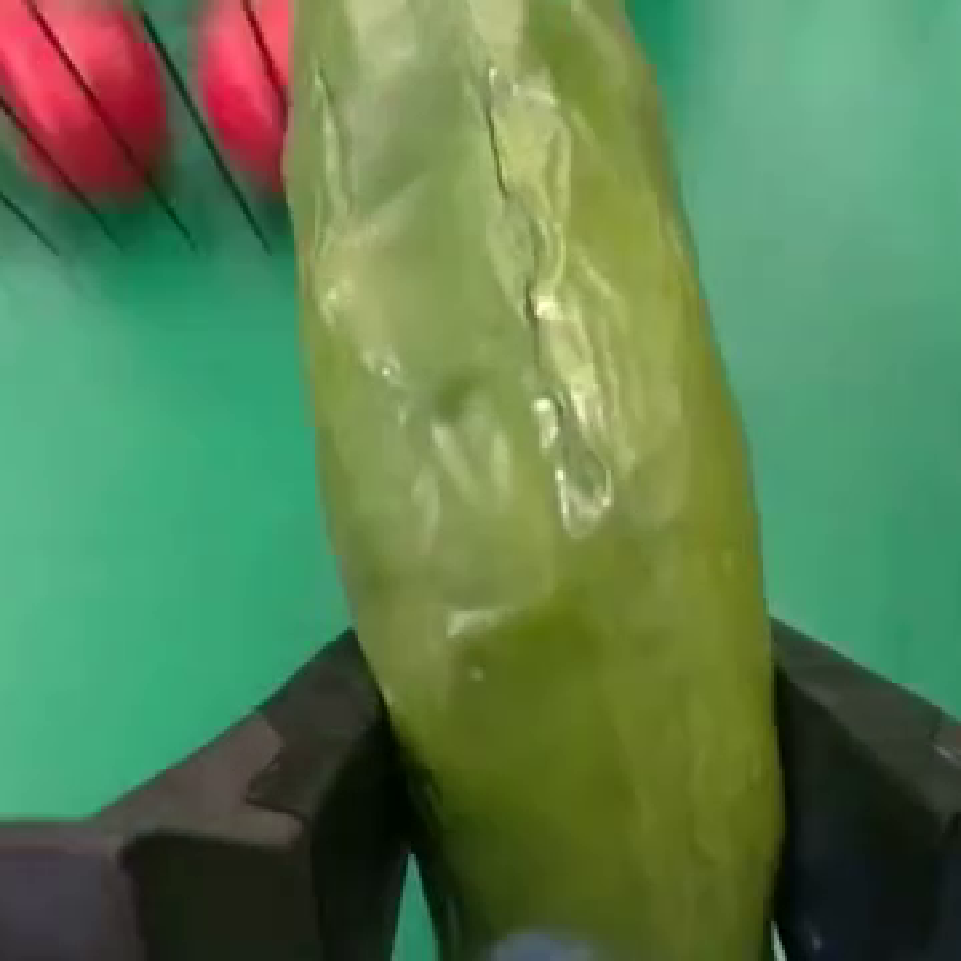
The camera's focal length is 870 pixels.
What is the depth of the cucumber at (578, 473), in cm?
8.2
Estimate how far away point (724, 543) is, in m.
0.08
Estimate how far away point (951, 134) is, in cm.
34.0
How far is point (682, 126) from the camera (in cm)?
34.4
